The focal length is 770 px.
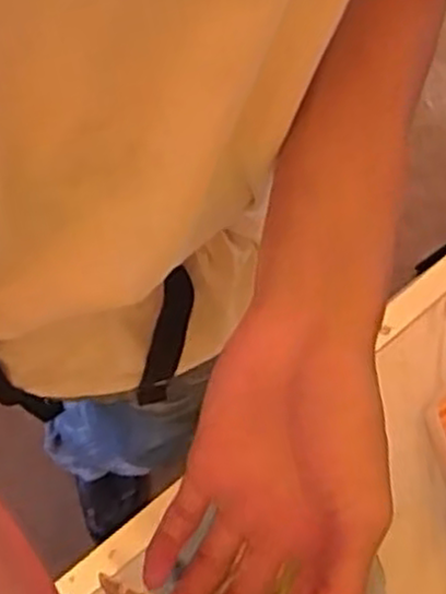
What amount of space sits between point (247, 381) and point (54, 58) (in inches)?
6.01

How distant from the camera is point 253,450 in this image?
1.123 ft

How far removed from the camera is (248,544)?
14.24 inches

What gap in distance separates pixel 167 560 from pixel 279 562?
4.9 centimetres

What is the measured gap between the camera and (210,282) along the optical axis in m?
0.482

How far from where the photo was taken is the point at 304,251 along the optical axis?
0.328 m

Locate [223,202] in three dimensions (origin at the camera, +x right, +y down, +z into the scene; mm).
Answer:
(0, -49, 393)

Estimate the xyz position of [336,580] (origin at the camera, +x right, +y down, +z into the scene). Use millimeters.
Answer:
(44, 108, 319)

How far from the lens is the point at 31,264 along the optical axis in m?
0.379

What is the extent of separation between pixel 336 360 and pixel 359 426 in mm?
26

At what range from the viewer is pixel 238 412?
1.101ft

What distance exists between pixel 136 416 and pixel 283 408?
0.472 meters

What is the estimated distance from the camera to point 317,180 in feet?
1.120

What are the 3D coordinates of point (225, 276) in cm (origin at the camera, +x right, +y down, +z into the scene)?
(0.2, -1.4, 48.4)

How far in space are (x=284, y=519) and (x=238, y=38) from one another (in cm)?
20.6

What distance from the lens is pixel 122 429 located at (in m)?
0.879

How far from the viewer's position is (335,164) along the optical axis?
35.0 centimetres

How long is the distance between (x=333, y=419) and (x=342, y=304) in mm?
47
